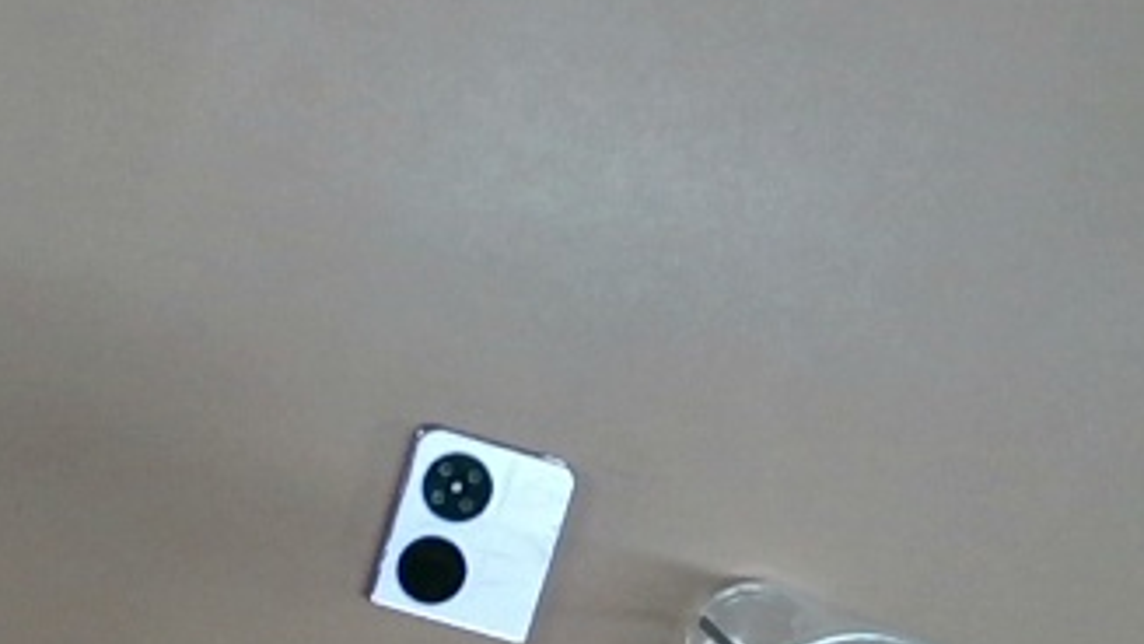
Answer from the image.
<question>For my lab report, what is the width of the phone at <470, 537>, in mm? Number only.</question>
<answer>77</answer>
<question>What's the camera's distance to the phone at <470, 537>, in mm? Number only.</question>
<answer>616</answer>
